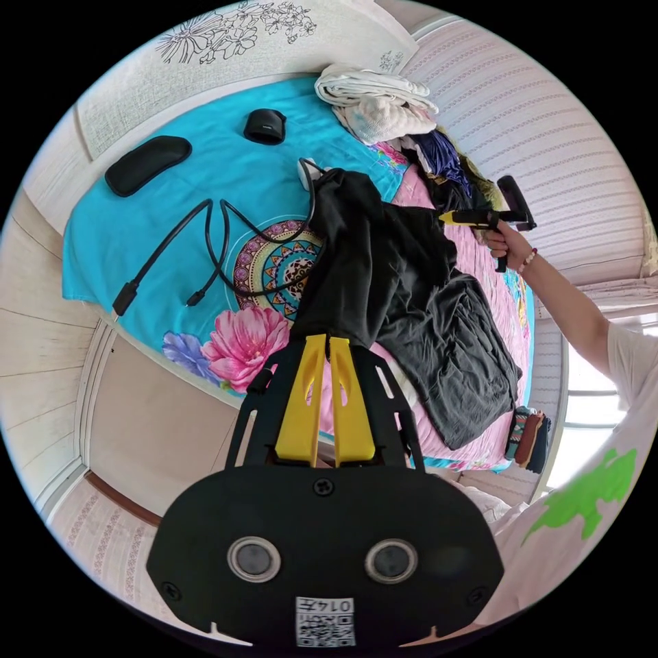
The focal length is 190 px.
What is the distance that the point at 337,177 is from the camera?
0.301 meters

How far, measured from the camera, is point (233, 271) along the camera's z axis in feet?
0.865

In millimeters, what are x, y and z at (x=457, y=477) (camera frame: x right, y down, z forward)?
(1678, 1876, 1799)

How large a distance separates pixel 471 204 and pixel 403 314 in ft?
2.448

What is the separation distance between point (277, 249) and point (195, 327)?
181 mm

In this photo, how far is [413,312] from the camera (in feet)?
1.265

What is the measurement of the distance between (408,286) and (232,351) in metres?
0.353

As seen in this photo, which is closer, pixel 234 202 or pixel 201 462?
pixel 234 202

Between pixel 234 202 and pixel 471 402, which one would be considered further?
pixel 471 402

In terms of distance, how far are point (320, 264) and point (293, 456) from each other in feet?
0.946

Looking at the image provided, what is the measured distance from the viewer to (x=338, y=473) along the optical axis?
50 mm

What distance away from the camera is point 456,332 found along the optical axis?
47.0 centimetres

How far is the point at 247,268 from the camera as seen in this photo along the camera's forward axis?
27.2cm

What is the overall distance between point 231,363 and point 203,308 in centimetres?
9.3

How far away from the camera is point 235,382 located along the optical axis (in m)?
0.280

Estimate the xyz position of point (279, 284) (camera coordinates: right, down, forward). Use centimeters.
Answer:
(-8.1, -8.2, 29.1)

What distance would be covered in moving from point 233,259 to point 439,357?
19.11 inches

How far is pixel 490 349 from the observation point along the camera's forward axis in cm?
64.3

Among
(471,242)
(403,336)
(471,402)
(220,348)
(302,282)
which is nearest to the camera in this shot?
(220,348)

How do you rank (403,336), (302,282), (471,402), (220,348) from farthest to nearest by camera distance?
(471,402)
(403,336)
(302,282)
(220,348)

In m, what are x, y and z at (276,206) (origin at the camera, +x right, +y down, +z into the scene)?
(-0.099, -0.235, 0.296)

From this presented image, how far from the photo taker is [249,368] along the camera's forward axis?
0.279 metres

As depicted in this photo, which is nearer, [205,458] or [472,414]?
[472,414]
